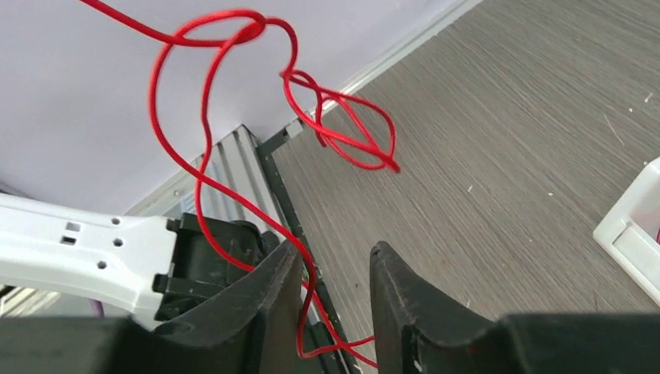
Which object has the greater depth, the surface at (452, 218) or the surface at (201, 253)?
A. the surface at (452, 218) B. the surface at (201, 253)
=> A. the surface at (452, 218)
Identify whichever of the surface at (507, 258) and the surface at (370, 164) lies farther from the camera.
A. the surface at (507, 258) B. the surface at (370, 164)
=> B. the surface at (370, 164)
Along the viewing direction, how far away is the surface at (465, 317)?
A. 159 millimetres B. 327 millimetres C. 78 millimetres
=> C. 78 millimetres
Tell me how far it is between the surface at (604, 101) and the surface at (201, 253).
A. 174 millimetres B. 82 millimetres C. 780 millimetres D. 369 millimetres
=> D. 369 millimetres
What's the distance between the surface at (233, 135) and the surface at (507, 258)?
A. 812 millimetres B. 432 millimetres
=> B. 432 millimetres
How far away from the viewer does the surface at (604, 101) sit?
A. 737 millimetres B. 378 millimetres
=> B. 378 millimetres
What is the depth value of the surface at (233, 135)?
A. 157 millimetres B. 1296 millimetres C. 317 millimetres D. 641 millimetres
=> D. 641 millimetres
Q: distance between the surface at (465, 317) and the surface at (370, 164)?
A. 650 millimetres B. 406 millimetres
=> B. 406 millimetres
